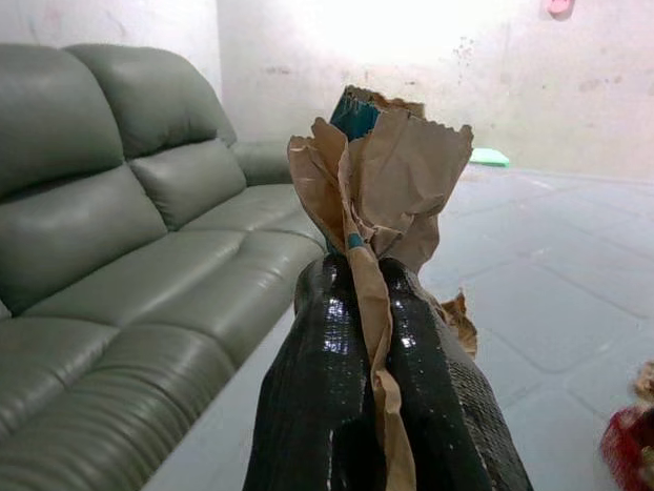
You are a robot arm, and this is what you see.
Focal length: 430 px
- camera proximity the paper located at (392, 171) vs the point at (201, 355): The paper located at (392, 171)
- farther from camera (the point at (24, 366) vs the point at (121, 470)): The point at (24, 366)
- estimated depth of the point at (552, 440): 20.0 centimetres
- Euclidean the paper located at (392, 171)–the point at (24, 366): 90.2 centimetres
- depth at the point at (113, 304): 93.1 centimetres
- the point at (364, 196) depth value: 10.4 centimetres
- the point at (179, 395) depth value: 69.7 centimetres
